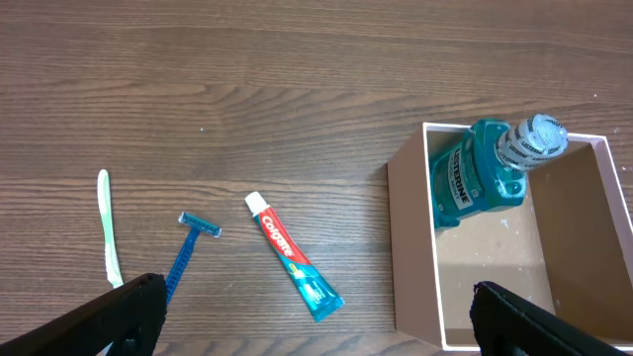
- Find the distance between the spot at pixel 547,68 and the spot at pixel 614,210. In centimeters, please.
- 25.6 centimeters
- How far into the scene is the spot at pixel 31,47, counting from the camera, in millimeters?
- 376 millimeters
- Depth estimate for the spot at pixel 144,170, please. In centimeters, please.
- 34.6 centimeters
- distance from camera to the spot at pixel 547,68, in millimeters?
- 458 millimeters
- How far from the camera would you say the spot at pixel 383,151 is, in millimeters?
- 386 millimeters
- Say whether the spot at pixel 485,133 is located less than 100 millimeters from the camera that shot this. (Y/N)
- N
